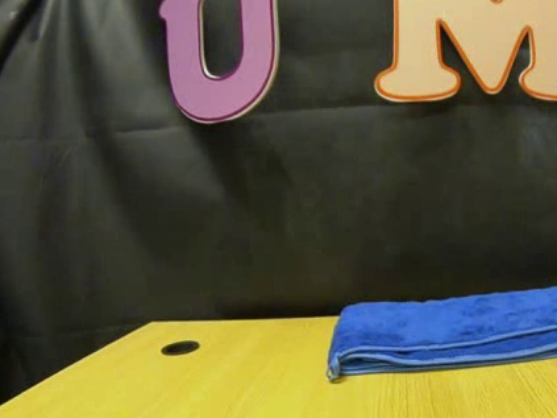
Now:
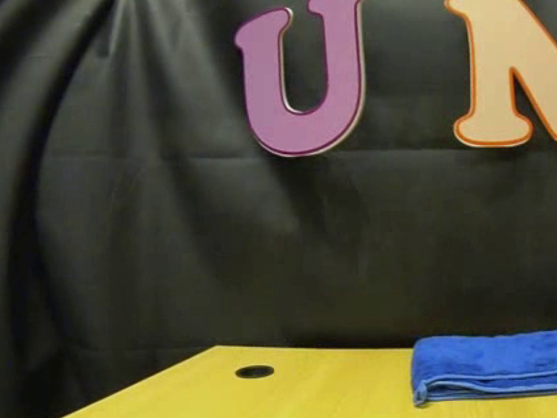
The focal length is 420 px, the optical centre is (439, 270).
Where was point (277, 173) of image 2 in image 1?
[199, 141]
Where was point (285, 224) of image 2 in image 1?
[209, 193]
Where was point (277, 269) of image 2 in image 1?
[203, 241]
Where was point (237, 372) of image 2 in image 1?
[163, 349]
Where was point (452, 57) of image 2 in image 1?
[375, 12]
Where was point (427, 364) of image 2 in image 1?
[345, 335]
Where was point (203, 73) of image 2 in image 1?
[129, 47]
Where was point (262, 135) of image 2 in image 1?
[183, 102]
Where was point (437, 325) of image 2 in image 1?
[370, 290]
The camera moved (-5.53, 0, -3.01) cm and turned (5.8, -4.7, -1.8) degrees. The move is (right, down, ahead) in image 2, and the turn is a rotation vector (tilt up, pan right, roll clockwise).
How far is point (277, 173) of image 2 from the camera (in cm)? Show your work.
Same point in image 1: (199, 141)
Lens distortion: too large to triangulate
Estimated depth ~ 62.1 cm
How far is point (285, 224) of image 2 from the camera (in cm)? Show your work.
Same point in image 1: (209, 193)
Lens distortion: too large to triangulate
Estimated depth ~ 62.8 cm
